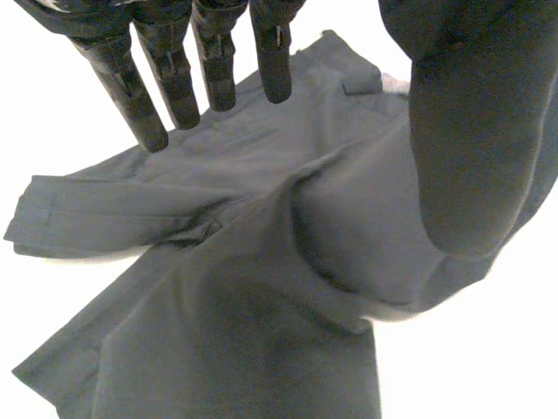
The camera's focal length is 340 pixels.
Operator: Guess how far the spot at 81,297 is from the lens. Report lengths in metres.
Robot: 0.277 metres.
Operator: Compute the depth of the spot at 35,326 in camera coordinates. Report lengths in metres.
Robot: 0.264 metres.
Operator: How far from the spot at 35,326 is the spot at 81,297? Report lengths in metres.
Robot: 0.037 metres.
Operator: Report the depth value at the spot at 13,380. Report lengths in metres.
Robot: 0.236 metres.
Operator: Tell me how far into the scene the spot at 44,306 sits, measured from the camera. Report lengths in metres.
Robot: 0.276 metres.
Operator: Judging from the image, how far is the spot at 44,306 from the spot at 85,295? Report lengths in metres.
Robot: 0.035 metres.
